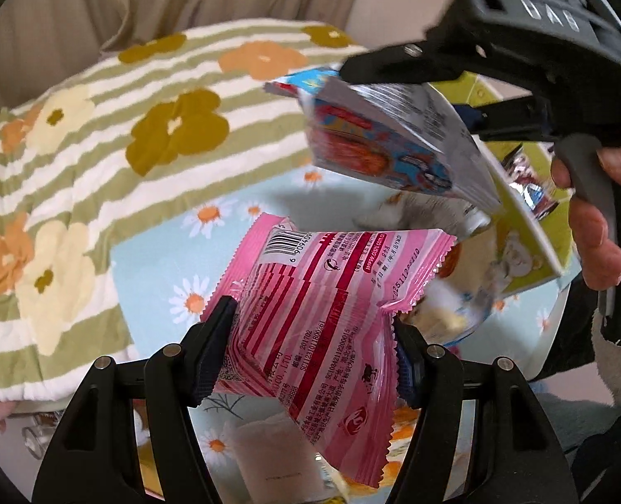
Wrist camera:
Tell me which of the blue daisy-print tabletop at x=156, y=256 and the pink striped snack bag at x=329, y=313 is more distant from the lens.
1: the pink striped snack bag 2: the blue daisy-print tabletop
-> 2
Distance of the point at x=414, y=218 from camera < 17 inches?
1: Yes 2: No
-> 1
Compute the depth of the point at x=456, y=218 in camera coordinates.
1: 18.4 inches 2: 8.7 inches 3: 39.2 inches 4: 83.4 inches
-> 2
